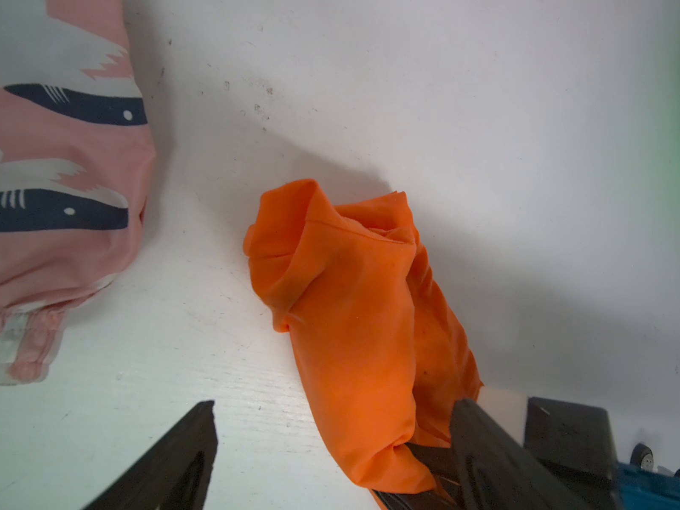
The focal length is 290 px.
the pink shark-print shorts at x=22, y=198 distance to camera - 12.5 centimetres
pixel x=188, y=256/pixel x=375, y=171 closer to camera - pixel x=188, y=256
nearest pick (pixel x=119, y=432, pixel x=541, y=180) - pixel x=119, y=432
